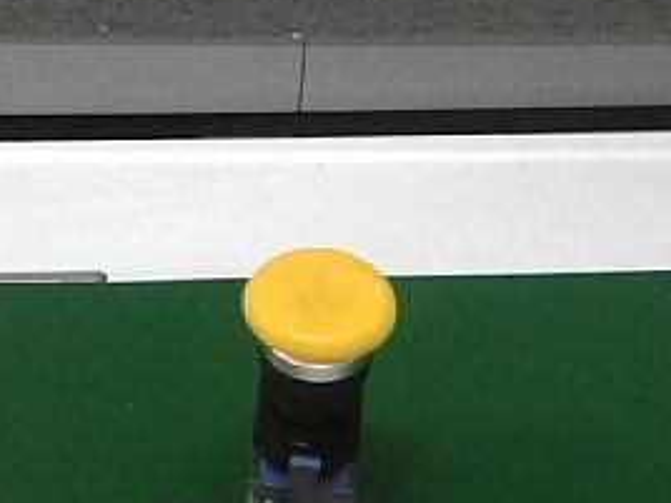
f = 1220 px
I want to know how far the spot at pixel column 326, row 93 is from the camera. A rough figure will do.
59cm
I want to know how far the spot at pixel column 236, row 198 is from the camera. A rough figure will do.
55cm
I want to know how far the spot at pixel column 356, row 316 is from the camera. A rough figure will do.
29cm
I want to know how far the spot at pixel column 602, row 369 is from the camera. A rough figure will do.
40cm
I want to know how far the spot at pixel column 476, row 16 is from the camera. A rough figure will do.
55cm
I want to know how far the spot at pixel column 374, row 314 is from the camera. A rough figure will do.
29cm
